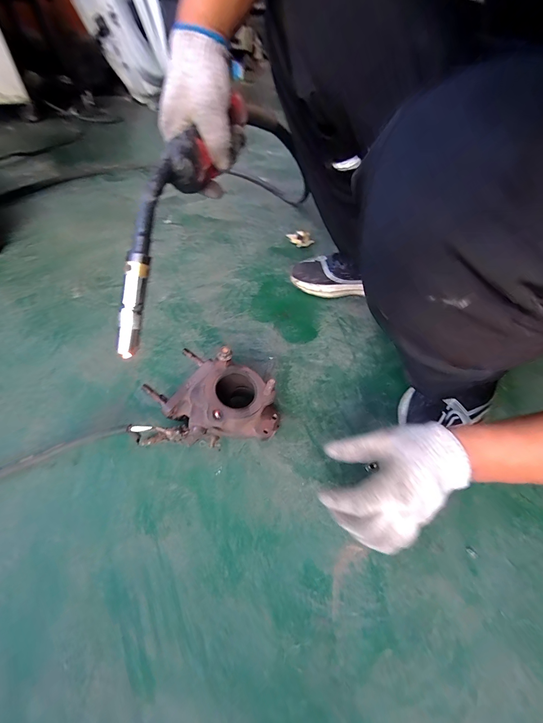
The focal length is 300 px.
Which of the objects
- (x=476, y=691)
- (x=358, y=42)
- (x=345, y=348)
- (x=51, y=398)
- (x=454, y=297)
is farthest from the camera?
(x=345, y=348)

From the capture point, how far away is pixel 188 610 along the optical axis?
321mm

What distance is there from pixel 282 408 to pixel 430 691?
13.49 inches

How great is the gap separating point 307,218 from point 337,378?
1.950 ft

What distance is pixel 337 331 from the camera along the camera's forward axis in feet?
2.001

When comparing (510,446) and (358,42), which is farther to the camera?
(358,42)

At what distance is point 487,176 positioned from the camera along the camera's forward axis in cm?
14.2

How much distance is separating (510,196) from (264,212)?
0.891 meters

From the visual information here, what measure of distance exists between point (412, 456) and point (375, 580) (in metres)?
0.161

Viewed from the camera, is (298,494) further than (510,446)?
Yes

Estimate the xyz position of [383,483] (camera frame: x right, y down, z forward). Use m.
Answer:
(0.114, 0.125, 0.305)

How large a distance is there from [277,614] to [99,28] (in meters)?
2.315

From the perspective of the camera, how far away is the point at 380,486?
11.99 inches

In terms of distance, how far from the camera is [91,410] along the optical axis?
0.457 metres

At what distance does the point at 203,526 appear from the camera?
1.228ft

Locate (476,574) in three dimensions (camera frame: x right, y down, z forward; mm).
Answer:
(241, 250, 352)

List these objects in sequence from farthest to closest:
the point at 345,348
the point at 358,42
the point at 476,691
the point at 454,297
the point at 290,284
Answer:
1. the point at 290,284
2. the point at 345,348
3. the point at 358,42
4. the point at 476,691
5. the point at 454,297

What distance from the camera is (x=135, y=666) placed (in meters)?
0.293

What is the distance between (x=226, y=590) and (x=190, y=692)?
81 mm

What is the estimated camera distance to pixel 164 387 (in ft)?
1.648

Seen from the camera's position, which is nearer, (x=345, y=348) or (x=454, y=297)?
(x=454, y=297)

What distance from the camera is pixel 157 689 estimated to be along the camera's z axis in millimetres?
283

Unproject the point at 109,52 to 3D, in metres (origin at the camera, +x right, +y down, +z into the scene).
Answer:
(-0.796, -1.518, 1.470)
